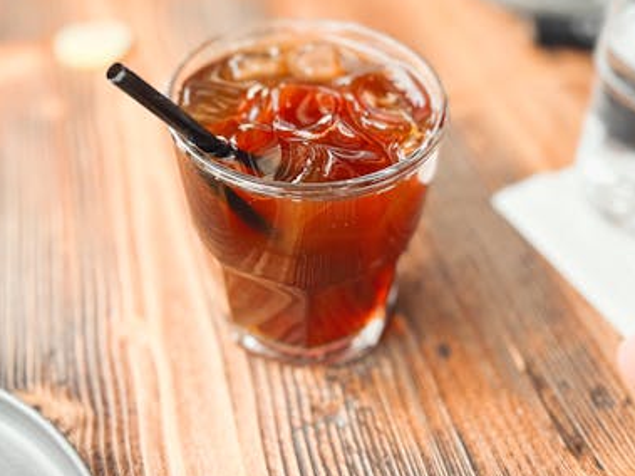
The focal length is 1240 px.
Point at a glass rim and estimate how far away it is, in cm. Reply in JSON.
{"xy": [339, 185], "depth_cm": 39.0}
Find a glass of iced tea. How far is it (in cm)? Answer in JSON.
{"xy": [310, 178], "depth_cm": 40.4}
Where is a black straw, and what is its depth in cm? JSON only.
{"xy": [176, 116], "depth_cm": 39.8}
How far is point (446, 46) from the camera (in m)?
0.59
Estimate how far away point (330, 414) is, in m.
0.42
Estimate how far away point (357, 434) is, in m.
0.42
